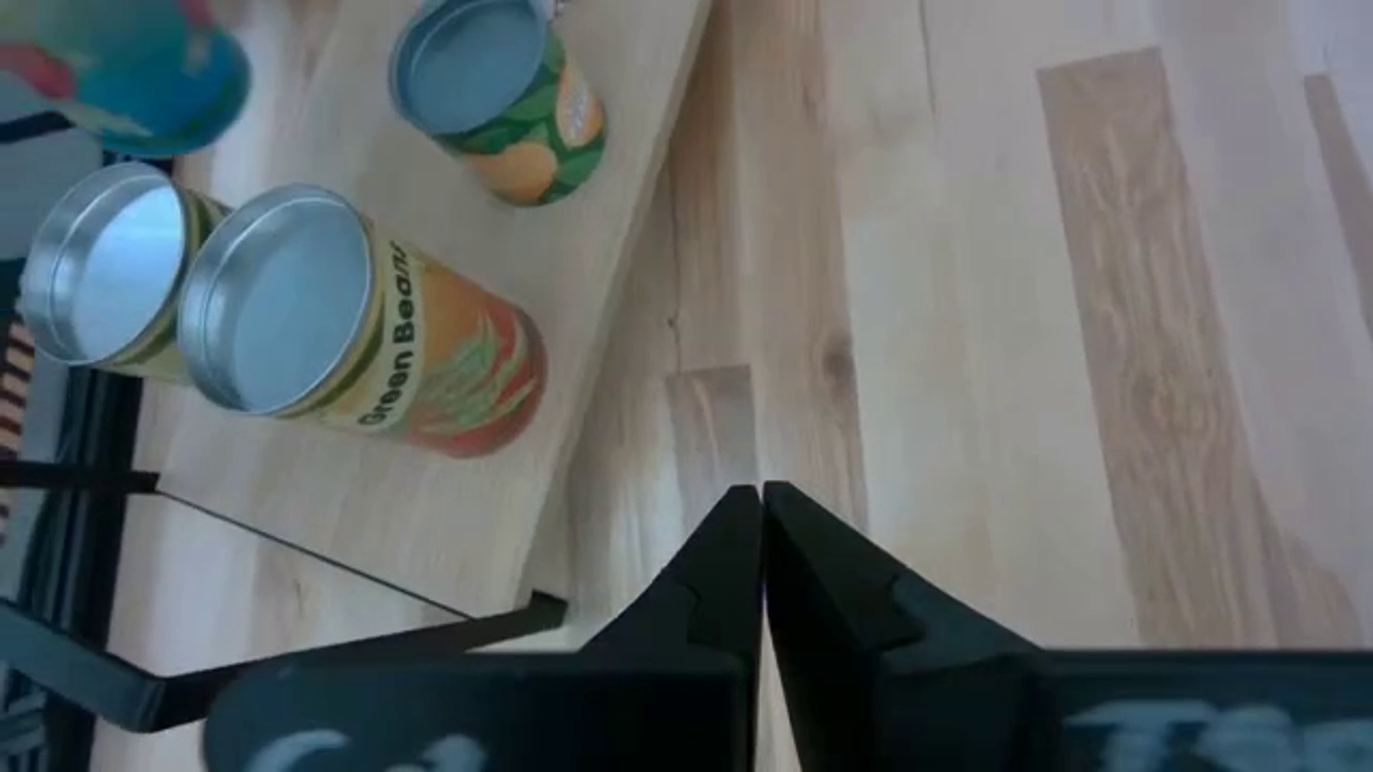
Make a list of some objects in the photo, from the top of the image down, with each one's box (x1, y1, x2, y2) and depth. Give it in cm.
- small fruit can: [390, 0, 607, 206], 24.4 cm
- blue container: [0, 0, 251, 157], 21.9 cm
- small fruit can: [17, 163, 230, 382], 21.5 cm
- small fruit can: [178, 184, 545, 457], 19.2 cm

